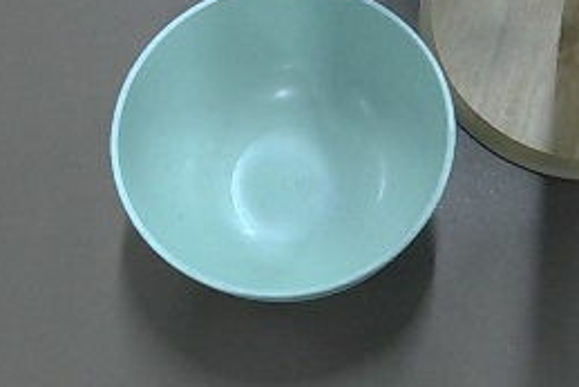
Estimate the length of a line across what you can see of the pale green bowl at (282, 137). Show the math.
Real span ~ 13.2 cm
Edge pixels: (110, 140), (454, 140)
Span in pixels = 454 - 110 = 344 px
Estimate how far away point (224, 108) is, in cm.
43.9
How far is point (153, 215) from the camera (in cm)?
40.2
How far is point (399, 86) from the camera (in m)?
0.42
